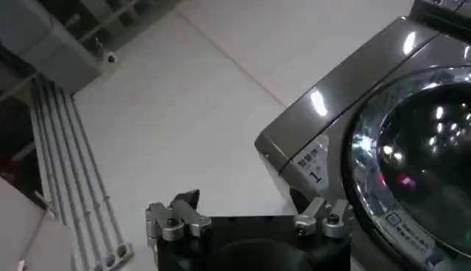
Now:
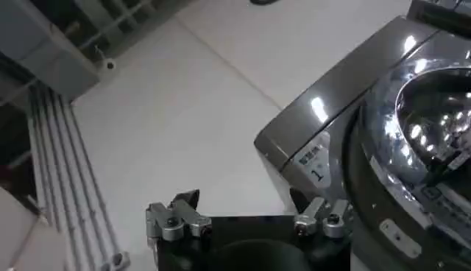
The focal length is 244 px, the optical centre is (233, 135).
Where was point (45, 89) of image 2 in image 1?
[47, 82]
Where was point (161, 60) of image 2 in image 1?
[162, 54]
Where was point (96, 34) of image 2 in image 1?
[97, 27]
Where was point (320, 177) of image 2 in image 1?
[318, 179]
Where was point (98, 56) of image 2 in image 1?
[99, 49]
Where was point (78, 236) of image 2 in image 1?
[83, 228]
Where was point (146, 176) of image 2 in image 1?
[149, 170]
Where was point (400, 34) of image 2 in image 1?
[401, 36]
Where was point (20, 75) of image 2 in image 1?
[21, 68]
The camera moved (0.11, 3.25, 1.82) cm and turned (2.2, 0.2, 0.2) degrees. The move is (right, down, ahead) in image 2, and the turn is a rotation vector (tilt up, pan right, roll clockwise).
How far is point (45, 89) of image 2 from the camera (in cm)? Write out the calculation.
Match in image 1: (47, 82)
Lens distortion: small
Corrected for the turn = (47, 82) rotated by (-2.2, -0.2, -0.2) degrees = (47, 92)
Parallax in y = 92 - 89 = 3 px, too small to triangulate
Estimated depth ≈ 278.6 cm
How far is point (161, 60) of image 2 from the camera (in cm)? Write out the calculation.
Match in image 1: (162, 54)
Lens distortion: small
Corrected for the turn = (162, 54) rotated by (-2.2, -0.2, -0.2) degrees = (162, 64)
Parallax in y = 64 - 60 = 4 px, too small to triangulate
Estimated depth ≈ 243.0 cm
